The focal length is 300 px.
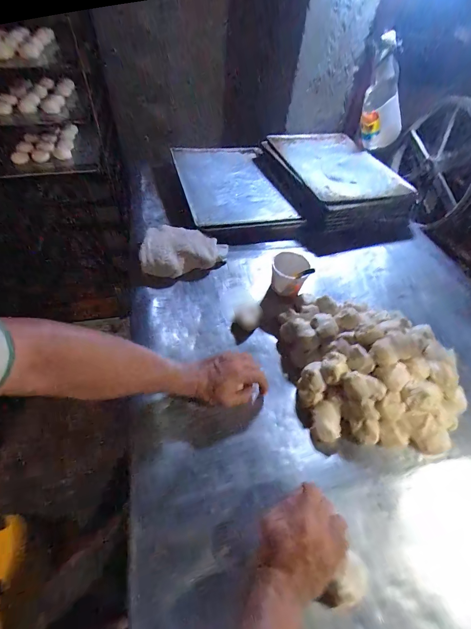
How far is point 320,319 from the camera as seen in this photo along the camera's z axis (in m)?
0.590

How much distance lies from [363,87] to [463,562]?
1.262 m

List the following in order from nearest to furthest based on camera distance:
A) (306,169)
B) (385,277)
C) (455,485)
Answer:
(455,485)
(385,277)
(306,169)

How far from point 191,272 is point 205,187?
0.392m

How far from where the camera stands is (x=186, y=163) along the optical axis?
97.8cm

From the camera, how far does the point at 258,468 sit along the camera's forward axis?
18.29 inches

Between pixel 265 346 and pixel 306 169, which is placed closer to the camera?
pixel 265 346

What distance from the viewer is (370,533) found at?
43.0cm

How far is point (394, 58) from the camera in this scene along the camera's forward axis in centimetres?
89.1

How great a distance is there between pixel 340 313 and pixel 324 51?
813mm

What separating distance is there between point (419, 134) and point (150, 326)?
46.94 inches

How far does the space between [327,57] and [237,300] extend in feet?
2.623

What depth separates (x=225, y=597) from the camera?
362 millimetres

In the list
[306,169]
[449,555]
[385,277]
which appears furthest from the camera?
[306,169]

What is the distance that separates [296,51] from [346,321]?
805mm

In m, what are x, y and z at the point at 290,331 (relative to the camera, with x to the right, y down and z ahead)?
(0.113, 0.034, 0.606)

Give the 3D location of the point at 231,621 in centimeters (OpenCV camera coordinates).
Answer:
(-0.5, 35.8, 34.6)

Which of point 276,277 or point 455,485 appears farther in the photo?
point 276,277

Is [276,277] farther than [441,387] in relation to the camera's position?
Yes

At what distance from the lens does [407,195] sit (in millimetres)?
847

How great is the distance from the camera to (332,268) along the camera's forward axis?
80.6 cm

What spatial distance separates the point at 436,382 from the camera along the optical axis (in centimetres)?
53.2

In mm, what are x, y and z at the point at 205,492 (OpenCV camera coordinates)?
(-44, 261, 435)
